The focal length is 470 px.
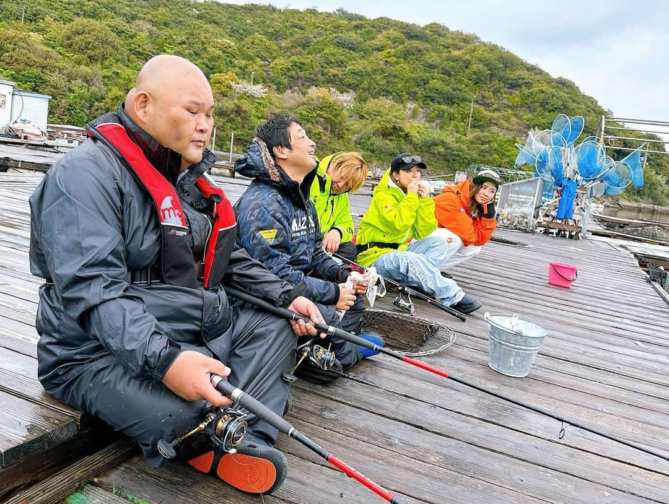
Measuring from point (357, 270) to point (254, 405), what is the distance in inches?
74.6

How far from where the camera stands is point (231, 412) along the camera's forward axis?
149 cm

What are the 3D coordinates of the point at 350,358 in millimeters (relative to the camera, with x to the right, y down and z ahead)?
(89, 599, 2633)

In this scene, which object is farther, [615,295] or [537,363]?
[615,295]

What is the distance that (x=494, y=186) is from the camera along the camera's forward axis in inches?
178

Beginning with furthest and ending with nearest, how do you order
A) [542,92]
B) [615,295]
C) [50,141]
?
[542,92], [50,141], [615,295]

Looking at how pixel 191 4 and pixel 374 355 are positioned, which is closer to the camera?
pixel 374 355

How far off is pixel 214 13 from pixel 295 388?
270 ft

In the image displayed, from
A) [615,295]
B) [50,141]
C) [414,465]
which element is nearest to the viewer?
[414,465]

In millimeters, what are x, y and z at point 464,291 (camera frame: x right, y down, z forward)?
(1285, 396, 4621)

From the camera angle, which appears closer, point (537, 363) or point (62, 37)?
point (537, 363)

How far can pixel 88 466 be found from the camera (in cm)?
159

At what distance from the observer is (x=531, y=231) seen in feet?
37.9

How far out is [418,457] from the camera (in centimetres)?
190

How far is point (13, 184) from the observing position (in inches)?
293

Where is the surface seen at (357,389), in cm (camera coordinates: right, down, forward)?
(12, 72, 246)

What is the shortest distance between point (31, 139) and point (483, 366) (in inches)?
764

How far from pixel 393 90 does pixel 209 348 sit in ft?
226

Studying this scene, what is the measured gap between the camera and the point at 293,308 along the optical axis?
2.12 meters

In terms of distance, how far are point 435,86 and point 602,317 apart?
67.3 m

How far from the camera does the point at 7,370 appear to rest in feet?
6.23

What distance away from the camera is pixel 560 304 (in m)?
4.82

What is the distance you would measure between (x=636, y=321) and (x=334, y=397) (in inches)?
144
